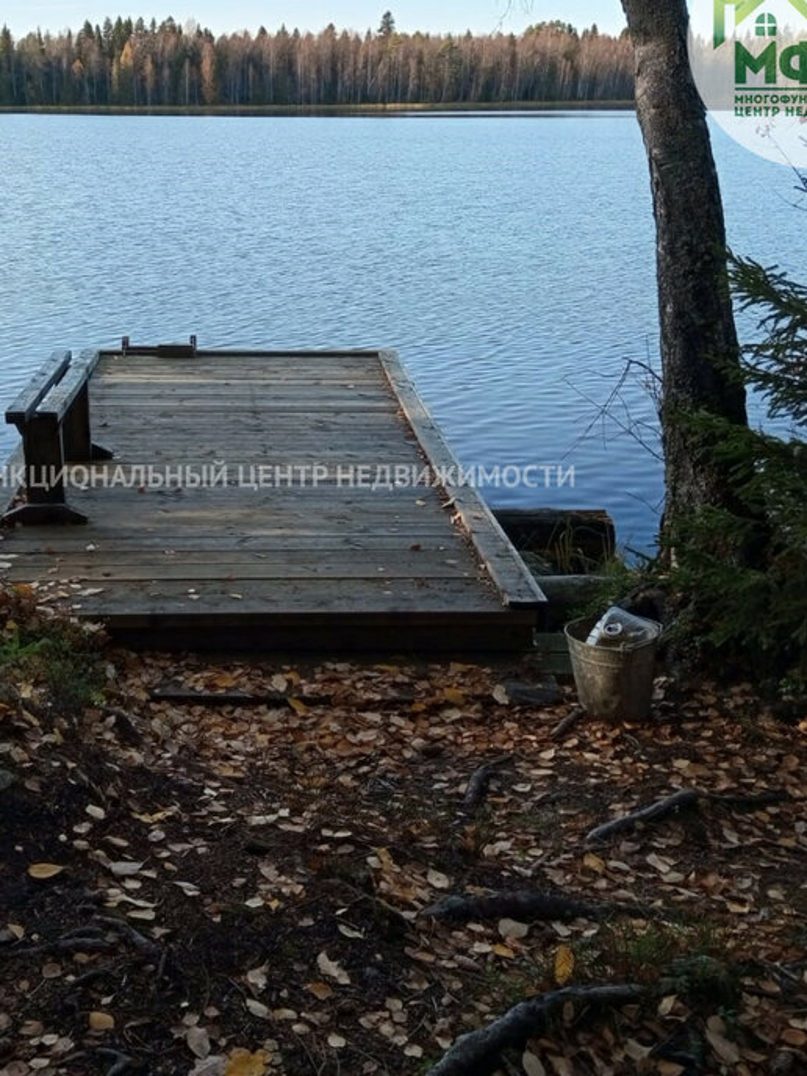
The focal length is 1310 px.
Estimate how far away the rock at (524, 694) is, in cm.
612.5
